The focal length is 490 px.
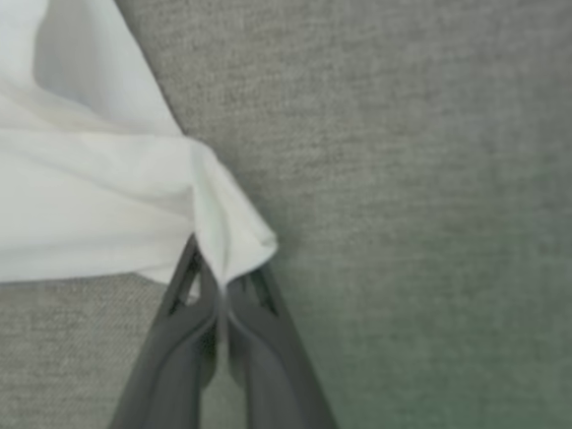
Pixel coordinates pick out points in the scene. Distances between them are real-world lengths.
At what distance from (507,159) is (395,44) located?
0.036m

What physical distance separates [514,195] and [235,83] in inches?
2.69

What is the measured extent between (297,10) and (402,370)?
0.289 ft

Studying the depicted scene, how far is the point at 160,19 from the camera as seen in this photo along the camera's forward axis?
0.123m

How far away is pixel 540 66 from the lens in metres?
0.113

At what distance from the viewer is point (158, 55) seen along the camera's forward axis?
122 millimetres

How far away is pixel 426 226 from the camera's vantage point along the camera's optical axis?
0.370ft

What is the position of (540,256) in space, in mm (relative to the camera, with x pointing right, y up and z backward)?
(54, -9, -110)

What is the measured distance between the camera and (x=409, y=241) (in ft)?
0.371

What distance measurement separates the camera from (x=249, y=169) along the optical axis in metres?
0.117

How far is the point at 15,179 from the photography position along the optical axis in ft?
0.329

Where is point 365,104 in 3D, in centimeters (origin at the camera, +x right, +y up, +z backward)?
(1.8, 2.6, -11.6)

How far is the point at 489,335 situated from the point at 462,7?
0.074 meters

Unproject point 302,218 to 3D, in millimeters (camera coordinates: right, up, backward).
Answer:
(4, -1, -116)

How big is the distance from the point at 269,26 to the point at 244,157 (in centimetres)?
3.4

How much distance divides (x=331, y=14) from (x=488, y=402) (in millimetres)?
95

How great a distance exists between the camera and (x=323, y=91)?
0.118 metres

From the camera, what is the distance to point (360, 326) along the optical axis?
0.112 m
